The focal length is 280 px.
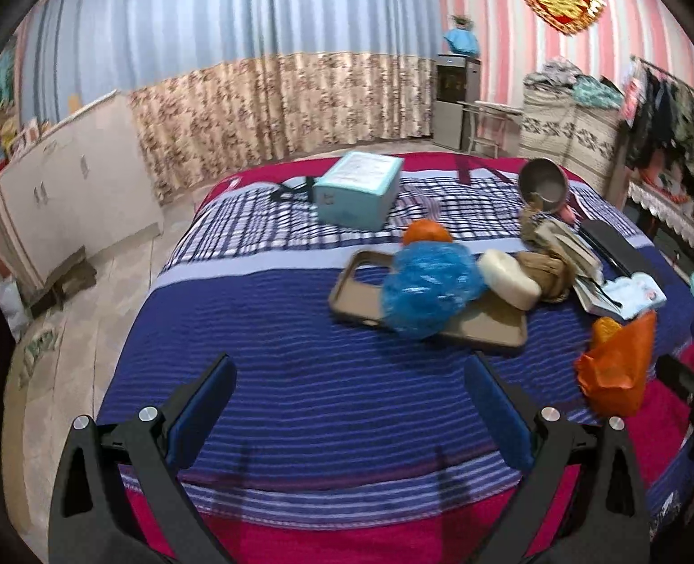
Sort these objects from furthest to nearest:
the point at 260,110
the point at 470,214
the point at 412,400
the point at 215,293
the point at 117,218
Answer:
1. the point at 260,110
2. the point at 117,218
3. the point at 470,214
4. the point at 215,293
5. the point at 412,400

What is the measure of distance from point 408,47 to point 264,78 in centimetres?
148.7

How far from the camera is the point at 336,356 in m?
0.178

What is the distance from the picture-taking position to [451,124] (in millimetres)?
2359

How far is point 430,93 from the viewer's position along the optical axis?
2389mm

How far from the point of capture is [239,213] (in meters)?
0.320

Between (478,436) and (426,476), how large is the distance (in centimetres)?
3.9

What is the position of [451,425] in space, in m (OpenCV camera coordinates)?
(0.060, 0.083, 0.137)

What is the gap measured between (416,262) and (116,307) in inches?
57.11

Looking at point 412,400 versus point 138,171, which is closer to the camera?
point 412,400

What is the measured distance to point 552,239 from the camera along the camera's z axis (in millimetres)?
209

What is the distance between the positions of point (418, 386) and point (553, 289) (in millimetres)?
144

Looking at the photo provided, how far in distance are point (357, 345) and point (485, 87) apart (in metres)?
3.088

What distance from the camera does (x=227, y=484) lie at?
0.113m

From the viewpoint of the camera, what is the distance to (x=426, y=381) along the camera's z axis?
0.161 m

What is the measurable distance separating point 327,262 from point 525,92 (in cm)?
231.3

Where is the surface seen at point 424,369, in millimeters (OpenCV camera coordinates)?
(50, 56, 168)

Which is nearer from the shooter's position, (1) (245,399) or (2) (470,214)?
(1) (245,399)

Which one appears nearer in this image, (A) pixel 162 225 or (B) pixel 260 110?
(A) pixel 162 225

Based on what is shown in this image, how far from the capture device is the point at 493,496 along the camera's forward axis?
0.327 feet

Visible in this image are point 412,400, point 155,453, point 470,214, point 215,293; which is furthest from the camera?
point 470,214

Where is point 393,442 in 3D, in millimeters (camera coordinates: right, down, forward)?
(25, 89, 134)

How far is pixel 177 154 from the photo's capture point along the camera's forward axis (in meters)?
1.689
